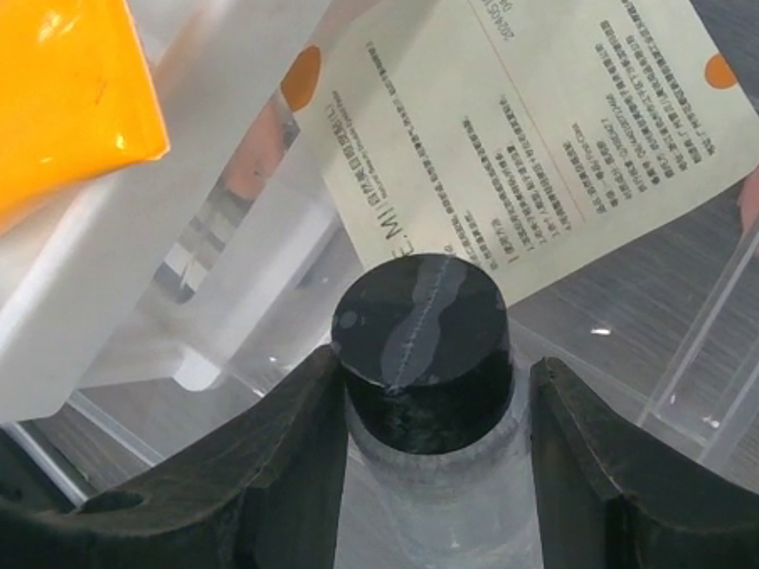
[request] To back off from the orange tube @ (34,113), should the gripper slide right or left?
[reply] Right.
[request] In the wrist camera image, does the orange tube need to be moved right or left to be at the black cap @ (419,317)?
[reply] Right.
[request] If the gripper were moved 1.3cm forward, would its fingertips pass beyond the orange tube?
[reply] No.
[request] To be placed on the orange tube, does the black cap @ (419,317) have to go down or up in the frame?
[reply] Up.
